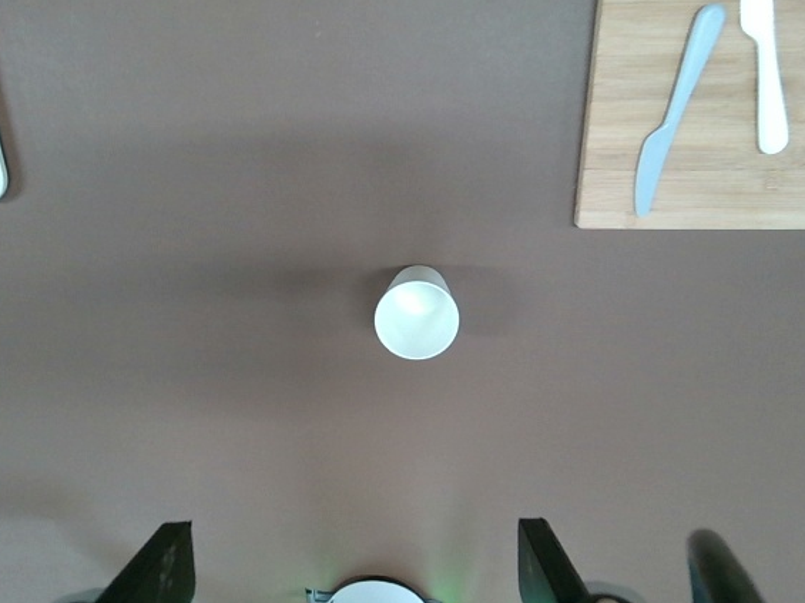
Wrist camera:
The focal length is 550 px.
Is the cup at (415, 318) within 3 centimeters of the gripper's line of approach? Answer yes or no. No.
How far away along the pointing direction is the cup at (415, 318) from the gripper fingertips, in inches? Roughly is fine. 14 inches.
